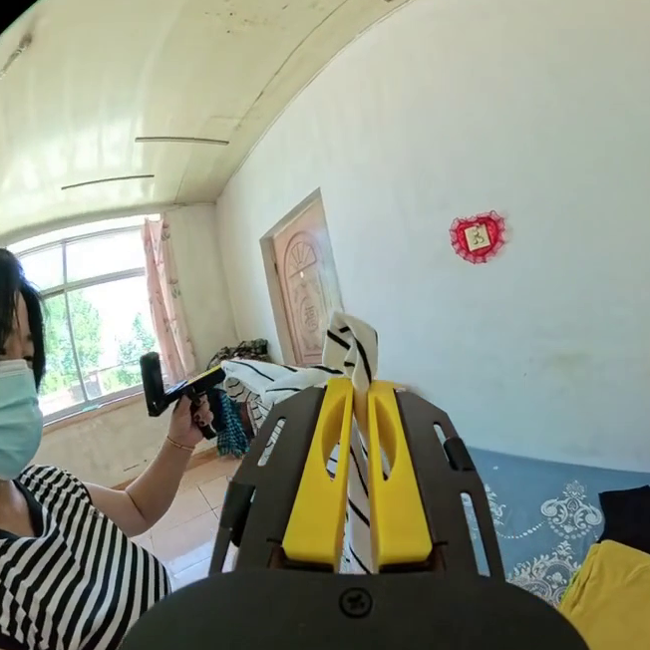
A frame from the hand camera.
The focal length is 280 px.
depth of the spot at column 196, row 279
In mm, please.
3878 mm
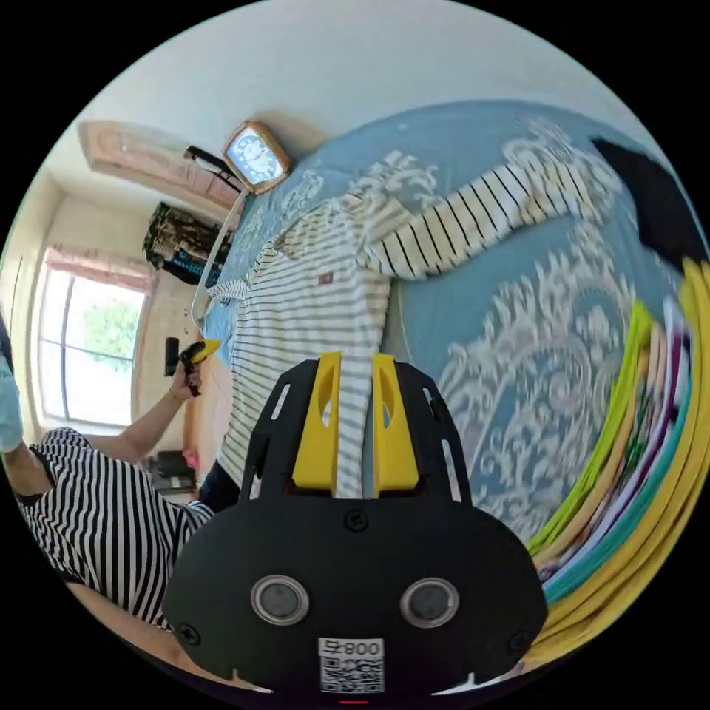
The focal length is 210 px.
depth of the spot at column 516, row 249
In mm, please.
237 mm
